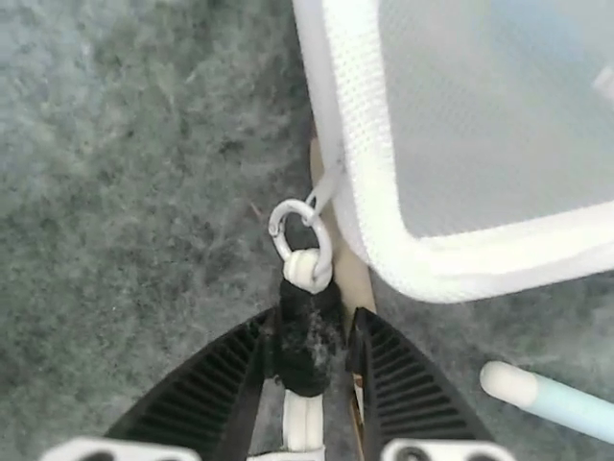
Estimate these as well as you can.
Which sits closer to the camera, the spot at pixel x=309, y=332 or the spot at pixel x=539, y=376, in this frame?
spot at pixel x=309, y=332
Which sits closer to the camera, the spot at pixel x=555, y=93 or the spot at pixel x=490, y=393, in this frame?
spot at pixel x=555, y=93
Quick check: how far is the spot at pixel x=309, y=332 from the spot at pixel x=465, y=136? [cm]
7.2
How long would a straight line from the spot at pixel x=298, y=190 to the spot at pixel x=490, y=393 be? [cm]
9.2
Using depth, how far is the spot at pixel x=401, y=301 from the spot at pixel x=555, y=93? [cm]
7.5
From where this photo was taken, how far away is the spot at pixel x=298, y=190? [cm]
13.0
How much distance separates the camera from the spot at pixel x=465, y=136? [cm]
12.6
